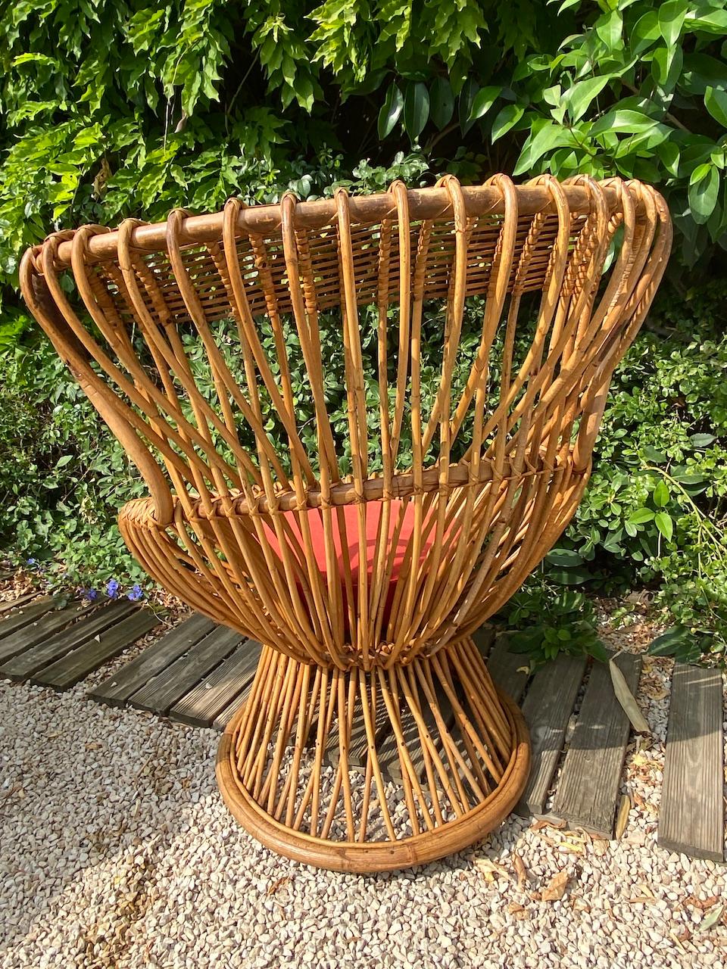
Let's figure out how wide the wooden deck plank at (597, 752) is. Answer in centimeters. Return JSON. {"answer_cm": 10}
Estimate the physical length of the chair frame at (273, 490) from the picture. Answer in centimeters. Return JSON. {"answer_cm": 95}
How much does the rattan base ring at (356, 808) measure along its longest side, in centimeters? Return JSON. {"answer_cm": 53}
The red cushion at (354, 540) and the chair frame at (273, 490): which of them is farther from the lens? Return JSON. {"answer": "red cushion"}
